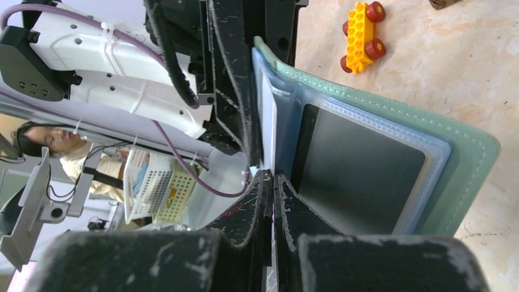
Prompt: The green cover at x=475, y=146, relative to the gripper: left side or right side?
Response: right

